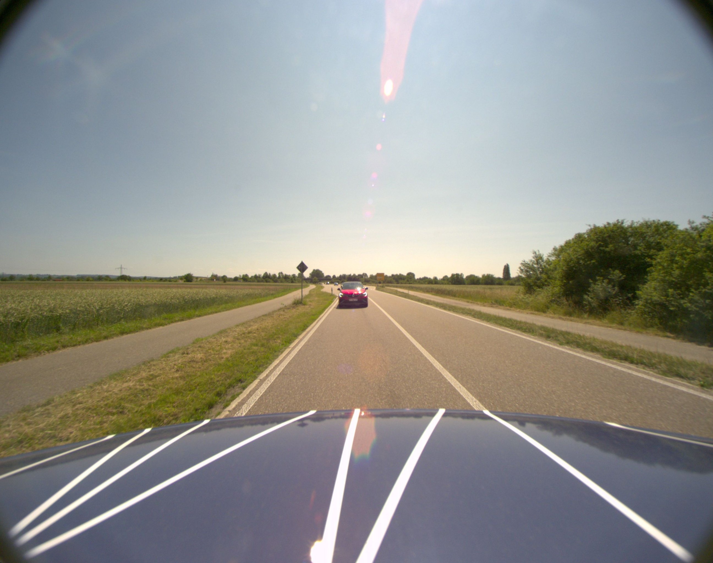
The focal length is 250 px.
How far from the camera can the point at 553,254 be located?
23.8 m

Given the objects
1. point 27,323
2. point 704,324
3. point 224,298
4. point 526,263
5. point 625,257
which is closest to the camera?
point 27,323

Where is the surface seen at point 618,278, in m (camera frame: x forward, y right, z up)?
(12.42, 12.91, 0.27)

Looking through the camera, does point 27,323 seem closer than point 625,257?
Yes

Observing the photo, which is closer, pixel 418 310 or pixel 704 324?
pixel 704 324

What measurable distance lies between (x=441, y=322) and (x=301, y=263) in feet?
33.1

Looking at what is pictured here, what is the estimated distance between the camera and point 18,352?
20.0 ft

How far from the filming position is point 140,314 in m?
10.9

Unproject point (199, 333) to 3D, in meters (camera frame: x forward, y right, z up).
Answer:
(8.94, -5.64, -1.75)

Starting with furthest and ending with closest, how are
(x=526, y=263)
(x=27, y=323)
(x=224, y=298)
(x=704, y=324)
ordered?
(x=526, y=263), (x=224, y=298), (x=704, y=324), (x=27, y=323)

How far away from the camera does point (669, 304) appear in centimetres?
937

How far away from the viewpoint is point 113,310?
9.70 metres

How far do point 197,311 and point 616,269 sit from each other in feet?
77.5

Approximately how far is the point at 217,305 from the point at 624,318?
22046 millimetres

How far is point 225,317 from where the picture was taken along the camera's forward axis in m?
13.0

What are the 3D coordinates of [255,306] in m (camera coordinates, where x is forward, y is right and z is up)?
(18.58, -7.61, -1.63)

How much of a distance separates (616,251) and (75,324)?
2377 centimetres

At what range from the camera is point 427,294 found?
119 feet

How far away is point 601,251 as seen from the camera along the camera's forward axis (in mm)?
13872

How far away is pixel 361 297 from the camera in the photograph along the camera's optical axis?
14.9m

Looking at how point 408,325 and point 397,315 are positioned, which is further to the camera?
point 397,315

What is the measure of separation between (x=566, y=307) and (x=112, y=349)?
19.5 metres

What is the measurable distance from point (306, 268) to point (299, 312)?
370 centimetres
